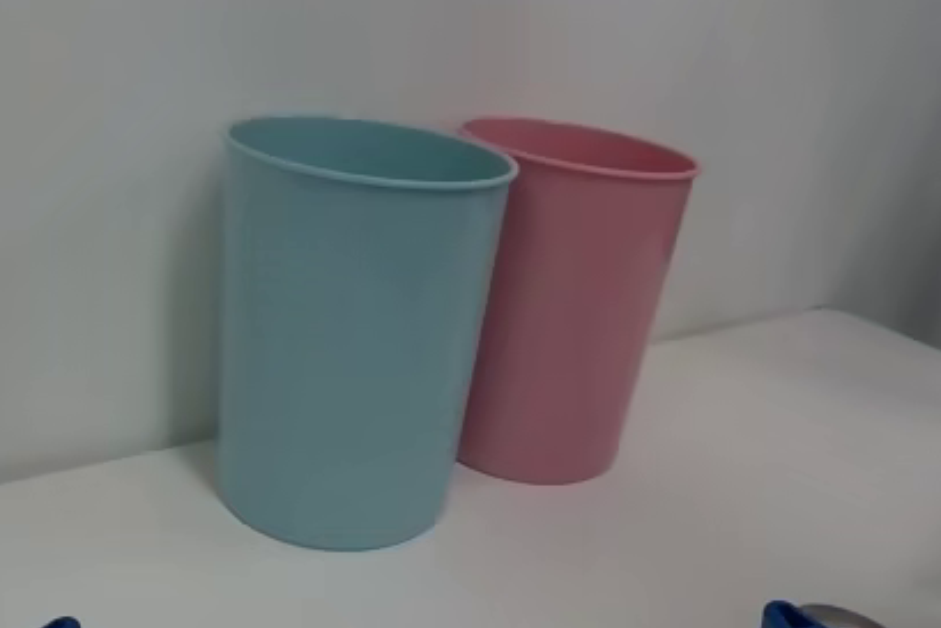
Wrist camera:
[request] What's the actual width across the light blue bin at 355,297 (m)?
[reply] about 0.140 meters
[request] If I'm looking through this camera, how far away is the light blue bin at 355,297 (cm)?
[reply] about 45.2 centimeters
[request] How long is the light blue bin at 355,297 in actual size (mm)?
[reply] about 265 millimeters
